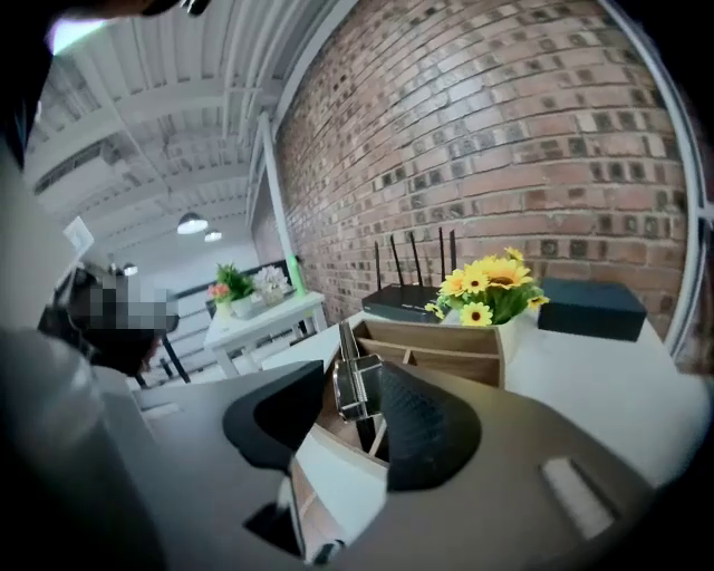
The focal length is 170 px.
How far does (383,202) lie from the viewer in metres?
0.665

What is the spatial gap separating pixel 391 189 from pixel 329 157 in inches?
19.85

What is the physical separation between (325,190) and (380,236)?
1.758 feet

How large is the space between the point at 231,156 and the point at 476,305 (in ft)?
11.765

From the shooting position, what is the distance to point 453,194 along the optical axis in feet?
1.440

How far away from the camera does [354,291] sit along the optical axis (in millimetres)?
1062

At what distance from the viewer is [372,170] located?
64.6 centimetres

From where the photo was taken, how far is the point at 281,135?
1245 mm

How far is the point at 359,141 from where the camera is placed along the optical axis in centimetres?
63.4

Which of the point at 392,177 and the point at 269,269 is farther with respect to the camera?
the point at 269,269

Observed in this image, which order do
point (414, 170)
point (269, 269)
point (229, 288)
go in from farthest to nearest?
point (269, 269), point (229, 288), point (414, 170)

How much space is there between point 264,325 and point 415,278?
0.671m

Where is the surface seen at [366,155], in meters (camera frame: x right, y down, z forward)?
(0.046, -0.564, 0.638)

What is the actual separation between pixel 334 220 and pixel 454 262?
0.788 m

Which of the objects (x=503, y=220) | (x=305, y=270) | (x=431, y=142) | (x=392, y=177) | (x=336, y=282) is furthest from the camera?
(x=305, y=270)

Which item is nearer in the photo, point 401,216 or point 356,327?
point 356,327

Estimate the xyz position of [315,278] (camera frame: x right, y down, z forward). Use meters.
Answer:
(-0.377, -0.048, 1.528)

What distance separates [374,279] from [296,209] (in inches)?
42.59

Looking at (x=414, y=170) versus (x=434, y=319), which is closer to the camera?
(x=434, y=319)

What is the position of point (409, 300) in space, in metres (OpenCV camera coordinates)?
(0.153, 0.048, 0.462)

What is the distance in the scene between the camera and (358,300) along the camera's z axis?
3.461 feet

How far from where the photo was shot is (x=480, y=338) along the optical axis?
0.167m

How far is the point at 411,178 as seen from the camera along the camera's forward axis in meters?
0.529
